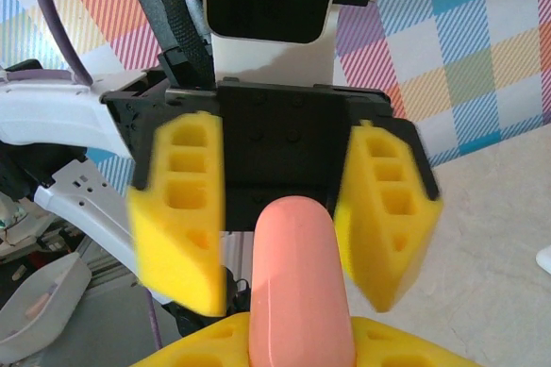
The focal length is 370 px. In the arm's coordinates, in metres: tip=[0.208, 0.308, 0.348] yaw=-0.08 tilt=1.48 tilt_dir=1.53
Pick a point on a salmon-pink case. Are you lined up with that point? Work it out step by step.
Salmon-pink case: pixel (293, 273)
Going straight down, the gripper lands at: (303, 338)
Offset right in the picture ≈ 0.007 m (measured parallel to the ground, though from here the point appears left of the landing spot)
Offset up in the picture ≈ -0.004 m
Picture right, in the arm's axes = (cos(yaw), sin(yaw)) = (cos(-0.08), sin(-0.08)) = (0.997, -0.080)
Picture up, in the arm's axes = (-sin(yaw), cos(yaw)) = (0.080, 0.997)
Move = offset right · picture right + offset up · picture up = 0.007 · (0.997, -0.080) + (-0.004) · (0.080, 0.997) = (0.007, -0.005) m
New position = tip + move = (0.208, 0.308) + (0.007, -0.005) = (0.215, 0.303) m
Distance to move = √(0.007² + (-0.005)²) = 0.009 m
Lined up (within 0.02 m)? 0.009 < 0.02, so yes
